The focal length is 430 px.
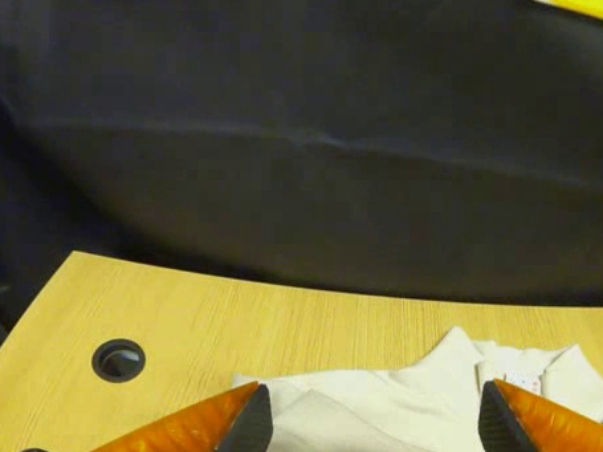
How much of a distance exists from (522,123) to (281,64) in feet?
0.65

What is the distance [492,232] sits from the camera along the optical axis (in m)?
0.36

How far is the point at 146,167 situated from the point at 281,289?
7.37 inches

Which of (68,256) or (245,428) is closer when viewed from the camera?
(245,428)

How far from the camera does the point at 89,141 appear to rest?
375mm

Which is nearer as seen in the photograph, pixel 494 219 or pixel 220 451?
pixel 220 451

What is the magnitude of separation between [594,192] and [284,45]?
0.30 metres

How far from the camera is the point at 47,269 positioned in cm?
49.7

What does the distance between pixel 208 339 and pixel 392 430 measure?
0.18 m

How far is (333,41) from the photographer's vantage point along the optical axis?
288 mm

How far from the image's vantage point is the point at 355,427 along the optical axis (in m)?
0.25

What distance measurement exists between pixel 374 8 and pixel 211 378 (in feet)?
1.13

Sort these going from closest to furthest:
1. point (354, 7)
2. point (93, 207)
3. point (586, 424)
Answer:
point (586, 424), point (354, 7), point (93, 207)

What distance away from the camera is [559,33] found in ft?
0.80

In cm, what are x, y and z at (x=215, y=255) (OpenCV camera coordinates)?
(-9.0, 3.4, 43.3)

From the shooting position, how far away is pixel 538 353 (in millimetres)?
331

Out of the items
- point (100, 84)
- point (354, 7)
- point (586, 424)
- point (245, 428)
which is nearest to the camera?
point (586, 424)

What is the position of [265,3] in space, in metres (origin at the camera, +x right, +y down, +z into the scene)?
(-0.035, -0.187, 0.278)

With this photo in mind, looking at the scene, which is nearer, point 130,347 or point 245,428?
point 245,428

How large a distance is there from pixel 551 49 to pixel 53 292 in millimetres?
518

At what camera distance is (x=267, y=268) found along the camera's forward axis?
1.415 feet

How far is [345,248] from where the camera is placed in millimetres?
398

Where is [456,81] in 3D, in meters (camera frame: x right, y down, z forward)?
(0.113, -0.125, 0.286)
